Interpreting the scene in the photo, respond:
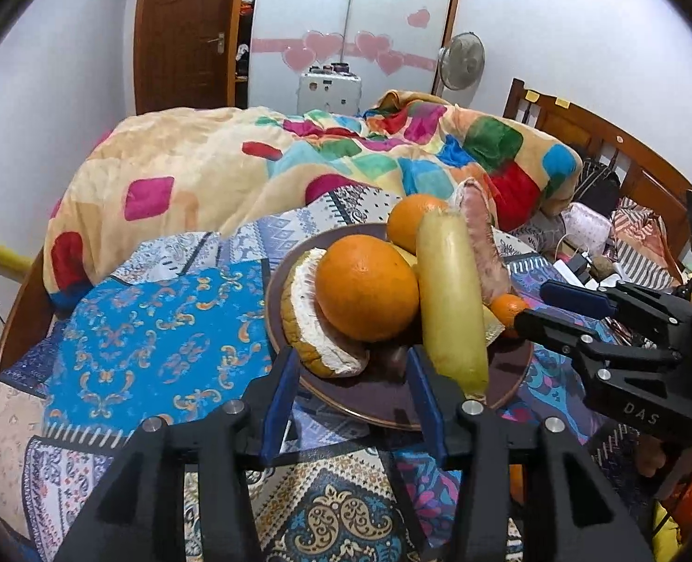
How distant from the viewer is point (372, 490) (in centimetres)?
11.7

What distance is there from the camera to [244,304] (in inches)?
7.87

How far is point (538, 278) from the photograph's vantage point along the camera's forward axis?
25.6 cm

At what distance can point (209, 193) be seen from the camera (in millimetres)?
386

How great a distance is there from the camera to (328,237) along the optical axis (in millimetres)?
245

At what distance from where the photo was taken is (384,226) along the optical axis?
0.265 meters

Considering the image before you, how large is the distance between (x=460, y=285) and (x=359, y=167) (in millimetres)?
426

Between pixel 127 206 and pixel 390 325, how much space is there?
1.490ft

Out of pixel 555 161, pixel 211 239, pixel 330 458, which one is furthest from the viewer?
pixel 555 161

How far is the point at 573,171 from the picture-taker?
47.4cm

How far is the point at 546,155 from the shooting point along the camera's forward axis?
18.87 inches

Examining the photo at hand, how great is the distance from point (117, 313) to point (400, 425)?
22.1cm

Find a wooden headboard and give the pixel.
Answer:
(610, 138)

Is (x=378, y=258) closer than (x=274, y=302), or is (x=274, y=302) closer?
(x=378, y=258)

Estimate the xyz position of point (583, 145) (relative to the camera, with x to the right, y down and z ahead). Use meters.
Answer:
(1.092, -0.628, 0.866)

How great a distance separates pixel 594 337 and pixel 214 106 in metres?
2.574

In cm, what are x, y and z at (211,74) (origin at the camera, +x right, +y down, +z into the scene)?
(-109.0, -164.1, 166.0)

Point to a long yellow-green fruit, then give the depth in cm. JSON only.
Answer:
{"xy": [452, 297], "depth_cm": 13.4}

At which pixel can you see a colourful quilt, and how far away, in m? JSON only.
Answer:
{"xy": [307, 166], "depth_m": 0.396}

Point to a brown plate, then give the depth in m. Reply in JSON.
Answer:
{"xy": [508, 380], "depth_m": 0.146}
